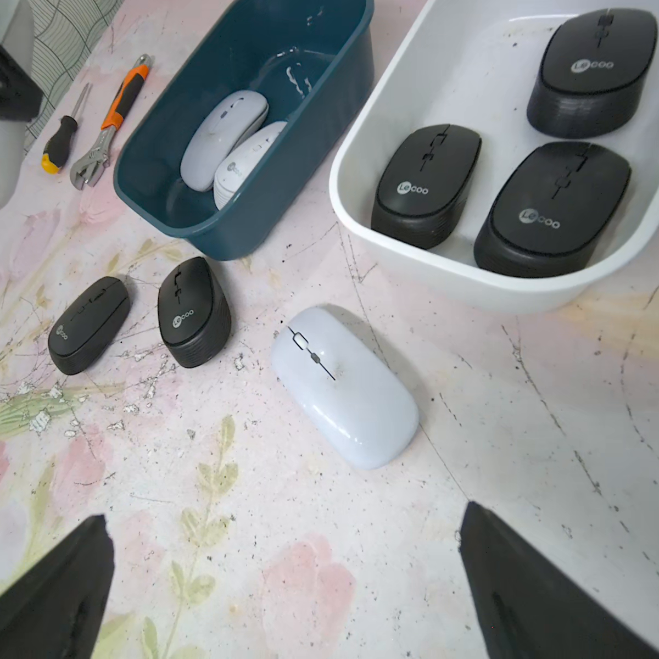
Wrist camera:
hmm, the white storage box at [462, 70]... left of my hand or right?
Right.

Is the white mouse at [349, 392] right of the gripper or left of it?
Right.

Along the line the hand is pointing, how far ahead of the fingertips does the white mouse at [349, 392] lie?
12.3cm.

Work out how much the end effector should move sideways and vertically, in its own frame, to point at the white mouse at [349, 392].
Right: 3.9cm and down: 4.9cm.

